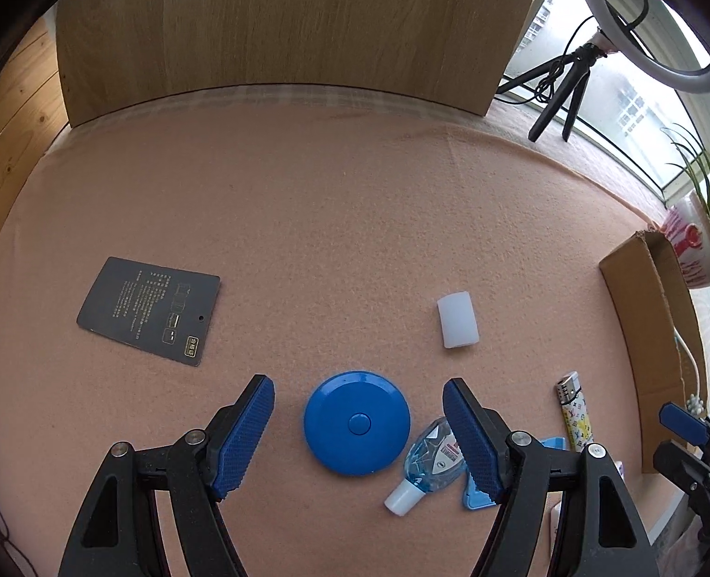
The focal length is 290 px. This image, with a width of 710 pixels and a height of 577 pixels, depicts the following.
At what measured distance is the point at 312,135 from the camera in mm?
205

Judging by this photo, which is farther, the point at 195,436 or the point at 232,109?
the point at 232,109

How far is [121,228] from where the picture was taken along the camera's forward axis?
0.146 metres

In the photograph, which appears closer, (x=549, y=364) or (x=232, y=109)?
(x=549, y=364)

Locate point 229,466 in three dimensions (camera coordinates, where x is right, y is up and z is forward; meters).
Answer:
(-0.037, -0.051, 0.066)

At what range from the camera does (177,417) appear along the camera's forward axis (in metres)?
0.113

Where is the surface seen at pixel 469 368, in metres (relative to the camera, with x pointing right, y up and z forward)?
(0.066, -0.046, 0.150)

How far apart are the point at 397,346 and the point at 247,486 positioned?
10.7cm

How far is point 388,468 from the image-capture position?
121 millimetres

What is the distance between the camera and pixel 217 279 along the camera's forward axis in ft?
0.472

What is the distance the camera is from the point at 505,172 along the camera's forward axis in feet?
0.773

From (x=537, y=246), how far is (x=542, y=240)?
13mm

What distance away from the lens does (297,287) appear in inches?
5.99

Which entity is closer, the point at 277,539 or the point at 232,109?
the point at 277,539

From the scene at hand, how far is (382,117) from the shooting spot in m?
0.232

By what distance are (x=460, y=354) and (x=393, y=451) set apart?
6.8 centimetres

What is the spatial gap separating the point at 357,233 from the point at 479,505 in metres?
0.179

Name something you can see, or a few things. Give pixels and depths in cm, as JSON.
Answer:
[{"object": "blue round case", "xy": [356, 429], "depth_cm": 11.6}]
